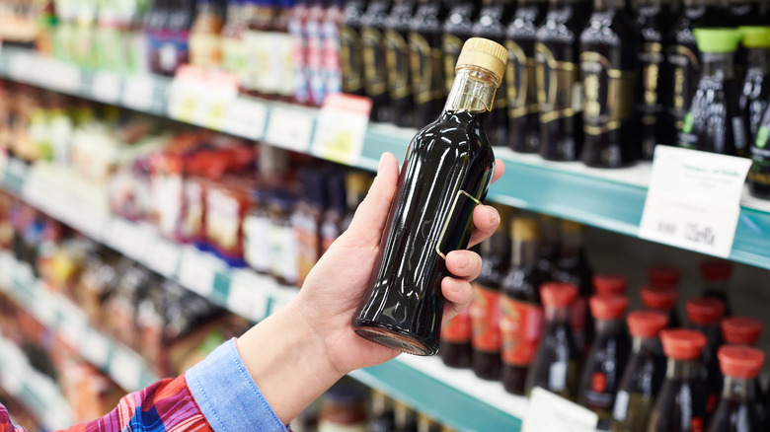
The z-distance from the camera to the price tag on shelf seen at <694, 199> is 0.735 m.
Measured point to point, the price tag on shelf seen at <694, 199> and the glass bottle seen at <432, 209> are 0.179 m apart.
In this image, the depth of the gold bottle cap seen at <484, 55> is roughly 0.699 m.
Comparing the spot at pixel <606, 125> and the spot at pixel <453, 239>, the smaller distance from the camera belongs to the spot at pixel <453, 239>.
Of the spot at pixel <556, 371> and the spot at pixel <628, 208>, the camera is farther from the spot at pixel <556, 371>.
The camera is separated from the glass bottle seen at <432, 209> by 0.732 m.
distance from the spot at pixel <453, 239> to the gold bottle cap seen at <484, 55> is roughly 0.128 m
